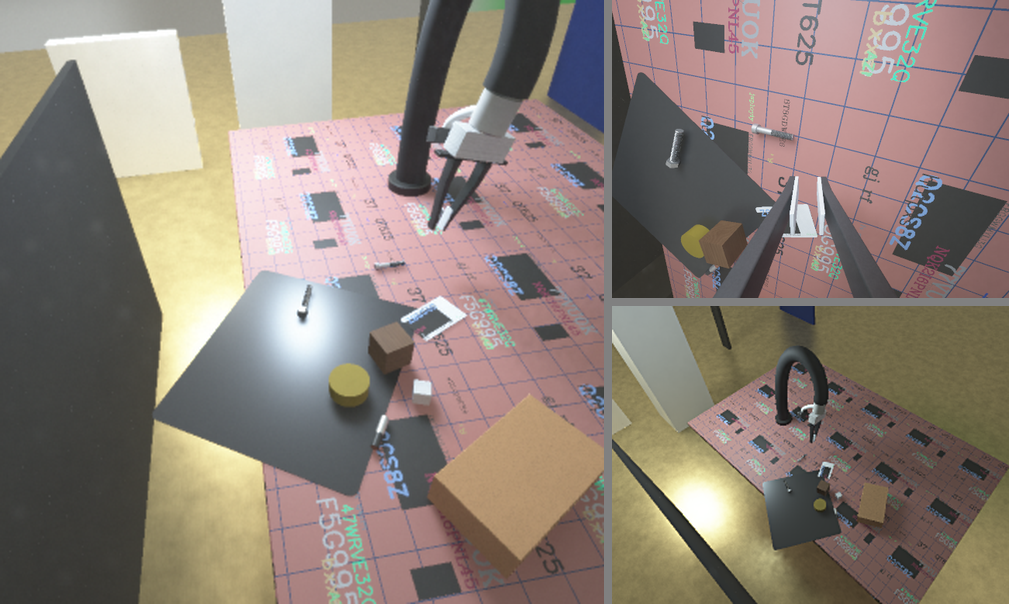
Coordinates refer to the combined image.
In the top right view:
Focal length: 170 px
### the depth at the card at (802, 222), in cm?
23.3 cm

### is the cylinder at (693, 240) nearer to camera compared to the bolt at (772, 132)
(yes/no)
no

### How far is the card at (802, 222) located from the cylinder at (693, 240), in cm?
20.5 cm

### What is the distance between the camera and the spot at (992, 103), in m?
0.138 m

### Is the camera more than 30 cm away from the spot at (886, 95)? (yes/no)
no

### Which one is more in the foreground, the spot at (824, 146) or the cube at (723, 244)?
the spot at (824, 146)

